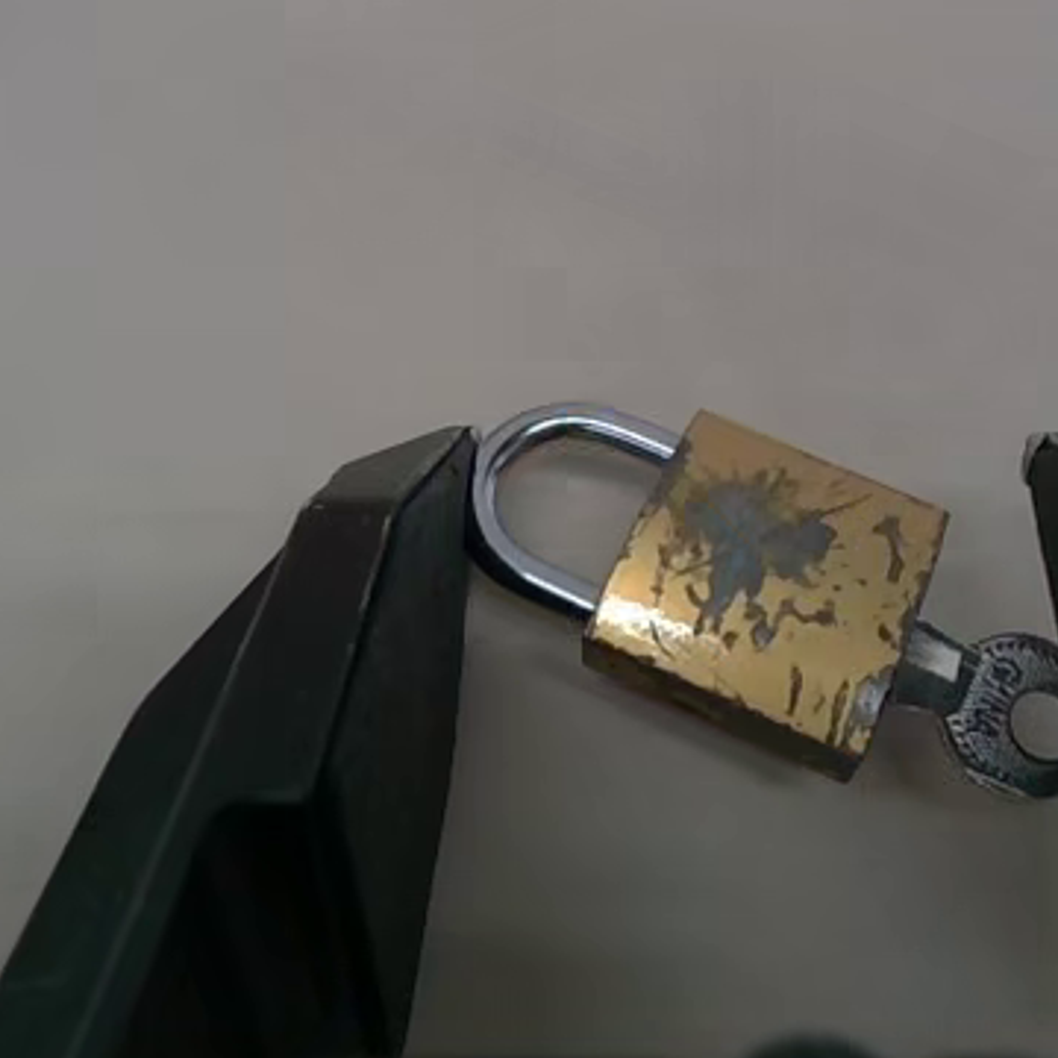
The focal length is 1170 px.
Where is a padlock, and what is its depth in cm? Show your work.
Pixel: (762, 598)
Endpoints: (732, 729), (840, 468)
Size in pixels = √((840 − 732)² + (729 − 468)²) = 282 px
Real size ≈ 2.4 cm
Depth = focal length × real size ÷ size in pixels = 1170 × 2.4 ÷ 282 = 10.0 cm
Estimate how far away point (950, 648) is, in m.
0.098
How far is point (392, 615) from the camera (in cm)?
7.3
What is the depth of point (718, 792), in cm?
10.1
